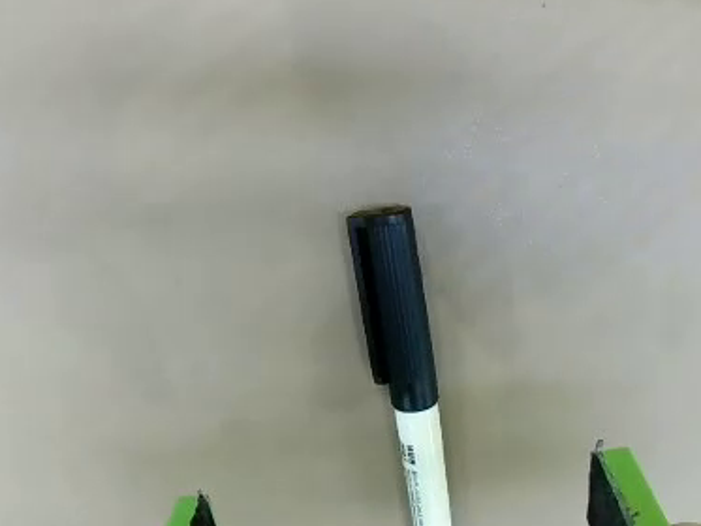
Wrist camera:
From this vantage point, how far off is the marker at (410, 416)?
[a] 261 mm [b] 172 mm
[b] 172 mm
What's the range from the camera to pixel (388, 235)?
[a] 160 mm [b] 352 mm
[a] 160 mm
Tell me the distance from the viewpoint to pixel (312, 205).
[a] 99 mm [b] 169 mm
[b] 169 mm
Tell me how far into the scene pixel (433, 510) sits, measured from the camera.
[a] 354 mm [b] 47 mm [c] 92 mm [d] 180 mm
[d] 180 mm
